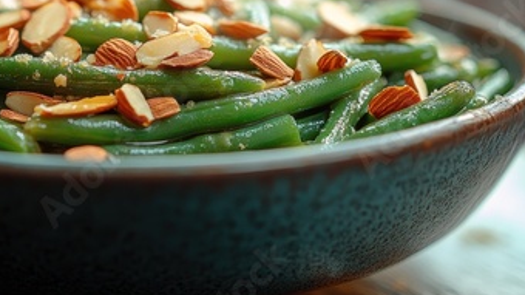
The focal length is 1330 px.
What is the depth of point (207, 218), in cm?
31.6
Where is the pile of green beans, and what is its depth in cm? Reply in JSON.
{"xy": [210, 94], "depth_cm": 37.0}
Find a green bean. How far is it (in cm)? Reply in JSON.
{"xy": [53, 74], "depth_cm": 37.3}
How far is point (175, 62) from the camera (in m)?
0.367
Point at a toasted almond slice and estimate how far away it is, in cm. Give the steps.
Position in the image: (79, 107)
Edges: (36, 111), (115, 102)
Size in pixels = √((115 − 36)² + (111 − 102)²) = 80 px
Actual size ≈ 2.1 cm
Distance = focal length × actual size ÷ size in pixels = 1330 × 2.1 ÷ 80 = 34.9 cm
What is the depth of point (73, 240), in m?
0.321
